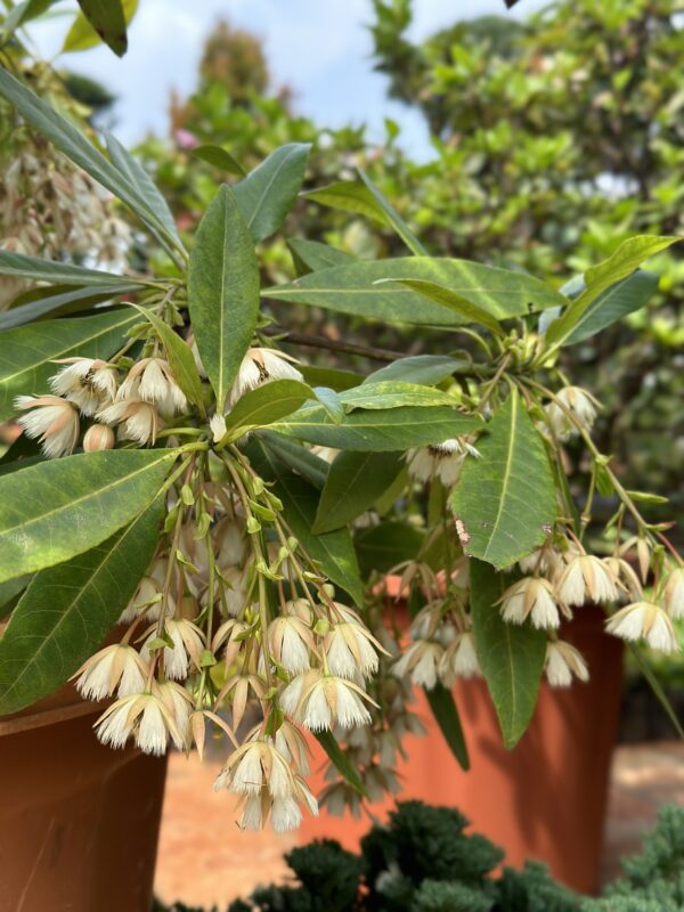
- What's the grasp width for the elongated leaf @ <409, 302>?
- Looks like 3.3 cm.
- how long the white fringed flower @ <139, 724> in real life
- Approximately 3.0 cm.
- Where along the depth axis is the white fringed flower @ <139, 724>, counting from the camera?
- Maybe 58.4 cm.
- Report the longest visible dimension of the drooping flower @ <112, 673>.
- I make the drooping flower @ <112, 673> about 2.9 cm.
- Which has the larger depth value, the drooping flower @ <112, 673> or the elongated leaf @ <409, 302>?
- The elongated leaf is farther.
- Report the longest visible dimension of the elongated leaf @ <409, 302>.
- Maybe 14.8 cm.
